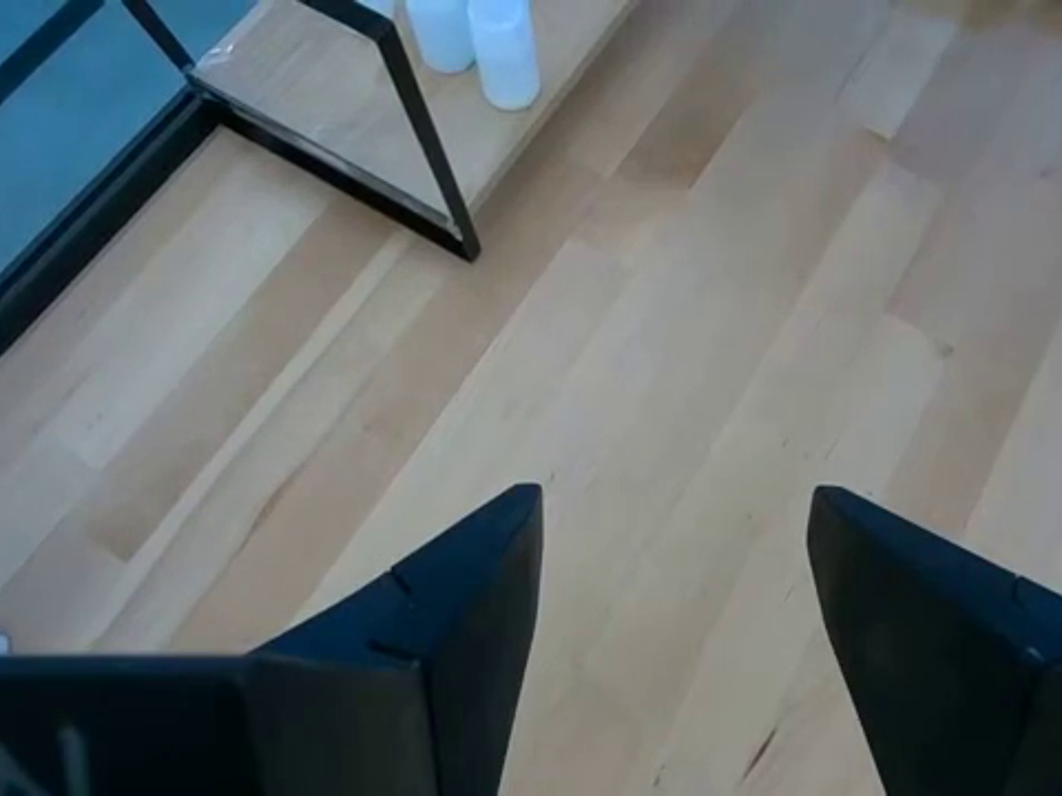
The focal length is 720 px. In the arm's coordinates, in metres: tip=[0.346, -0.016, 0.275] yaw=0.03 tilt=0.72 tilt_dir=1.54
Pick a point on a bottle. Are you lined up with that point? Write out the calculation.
Bottle: at (512, 98)
Going straight down, the gripper lands at: (604, 638)
Error right in the picture ≈ -0.056 m
Error up in the picture ≈ 0.291 m
Picture right, in the arm's axes = (cos(yaw), sin(yaw)) = (cos(0.03), sin(0.03)) = (1.000, 0.030)
Picture up, in the arm's axes = (-sin(yaw), cos(yaw)) = (-0.030, 1.000)
Move = error right · picture right + error up · picture up = -0.056 · (1.000, 0.030) + 0.291 · (-0.030, 1.000) = (-0.065, 0.289) m
Target = tip + move = (0.346, -0.016) + (-0.065, 0.289) = (0.281, 0.273) m
Length of the move = √((-0.065)² + 0.289²) = 0.296 m
Lined up (within 0.02 m)? 0.296 ≥ 0.02, so no
